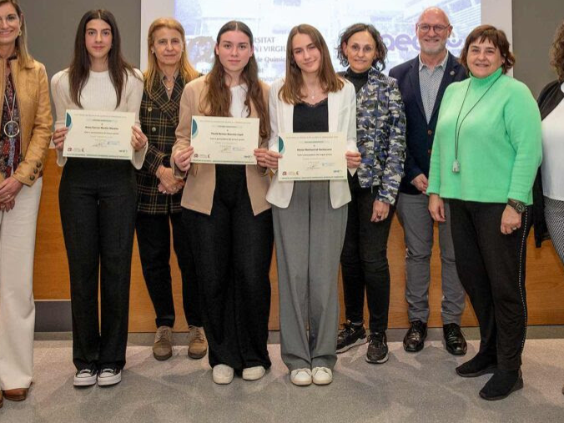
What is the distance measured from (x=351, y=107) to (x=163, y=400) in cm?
144

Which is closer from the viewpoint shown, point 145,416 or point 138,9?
point 145,416

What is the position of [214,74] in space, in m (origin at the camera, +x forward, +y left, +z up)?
(3.04, 0.29, 0.58)

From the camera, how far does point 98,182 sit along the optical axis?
2.99 m

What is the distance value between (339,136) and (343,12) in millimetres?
3853

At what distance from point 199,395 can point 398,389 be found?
0.83 metres

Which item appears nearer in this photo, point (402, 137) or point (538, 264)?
point (402, 137)

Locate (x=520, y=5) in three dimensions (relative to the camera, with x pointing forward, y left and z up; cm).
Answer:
(678, -226, 196)

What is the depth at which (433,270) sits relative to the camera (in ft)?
12.9

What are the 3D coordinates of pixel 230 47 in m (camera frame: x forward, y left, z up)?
(2.97, 0.21, 0.68)

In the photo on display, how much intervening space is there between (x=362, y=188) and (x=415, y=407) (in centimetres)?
95

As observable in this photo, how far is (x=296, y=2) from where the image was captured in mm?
6463

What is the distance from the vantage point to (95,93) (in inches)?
119

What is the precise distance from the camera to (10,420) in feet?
9.23

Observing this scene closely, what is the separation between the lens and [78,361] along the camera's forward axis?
314 centimetres

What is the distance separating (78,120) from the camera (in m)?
2.88

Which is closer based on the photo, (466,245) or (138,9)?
(466,245)

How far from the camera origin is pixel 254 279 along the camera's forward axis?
3.09 m

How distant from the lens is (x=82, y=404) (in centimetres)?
295

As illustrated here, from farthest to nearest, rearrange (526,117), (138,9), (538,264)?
(138,9) > (538,264) > (526,117)

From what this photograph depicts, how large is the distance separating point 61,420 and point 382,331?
1.47 metres

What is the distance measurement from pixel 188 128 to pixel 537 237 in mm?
1550

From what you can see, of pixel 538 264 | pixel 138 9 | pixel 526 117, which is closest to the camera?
pixel 526 117
